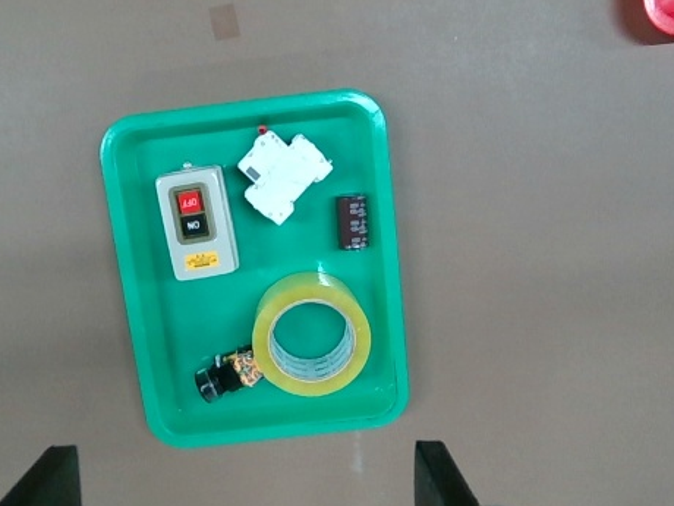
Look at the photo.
[INFO] TCP to the green tray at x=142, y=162 along tool axis: 15.4 in
[INFO] in-plane offset from the gripper's centerline to the green tray: 5.0 in to the left, 4.0 in up
